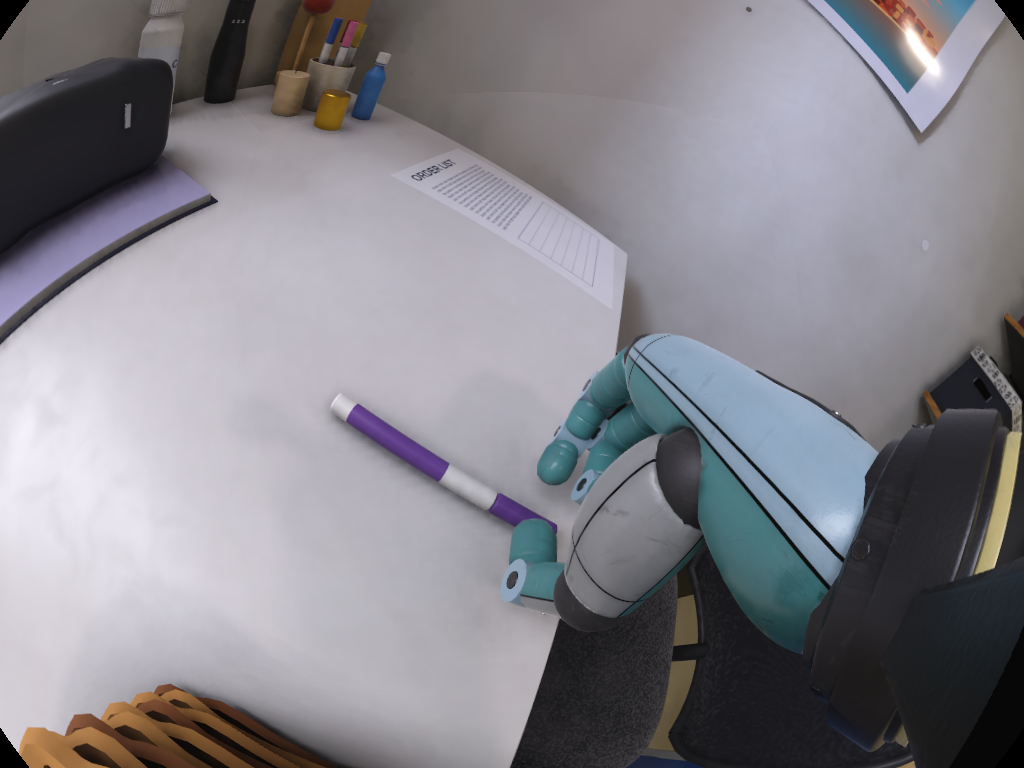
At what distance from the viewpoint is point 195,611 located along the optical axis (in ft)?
0.307

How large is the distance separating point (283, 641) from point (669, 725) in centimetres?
137.6

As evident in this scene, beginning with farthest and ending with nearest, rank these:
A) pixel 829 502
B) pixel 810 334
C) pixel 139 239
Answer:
pixel 810 334
pixel 139 239
pixel 829 502

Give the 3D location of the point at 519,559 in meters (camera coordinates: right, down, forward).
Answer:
(0.003, 0.074, 0.145)

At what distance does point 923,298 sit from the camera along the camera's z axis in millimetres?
413

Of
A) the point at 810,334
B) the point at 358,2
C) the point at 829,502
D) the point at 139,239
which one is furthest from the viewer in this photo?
the point at 810,334

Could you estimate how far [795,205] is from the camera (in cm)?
45.6

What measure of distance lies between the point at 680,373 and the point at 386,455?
0.491ft

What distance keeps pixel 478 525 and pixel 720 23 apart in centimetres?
72.4

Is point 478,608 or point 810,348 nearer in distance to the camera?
point 478,608

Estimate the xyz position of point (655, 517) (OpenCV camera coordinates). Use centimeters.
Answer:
(3.4, 3.1, 7.9)

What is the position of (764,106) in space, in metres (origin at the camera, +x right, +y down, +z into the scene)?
(0.401, -0.440, 0.375)

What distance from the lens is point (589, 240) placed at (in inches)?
20.15

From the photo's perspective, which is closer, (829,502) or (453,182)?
(829,502)

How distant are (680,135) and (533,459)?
1.859 ft

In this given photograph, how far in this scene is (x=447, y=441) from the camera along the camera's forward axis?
0.210 meters

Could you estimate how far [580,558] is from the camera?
0.310 ft

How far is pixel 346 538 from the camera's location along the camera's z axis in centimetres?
15.1

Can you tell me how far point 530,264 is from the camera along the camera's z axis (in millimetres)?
377

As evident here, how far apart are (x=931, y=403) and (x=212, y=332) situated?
3.979 feet

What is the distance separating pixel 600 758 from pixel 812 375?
81.9 centimetres

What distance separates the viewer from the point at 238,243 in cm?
20.7

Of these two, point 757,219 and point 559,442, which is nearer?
point 559,442
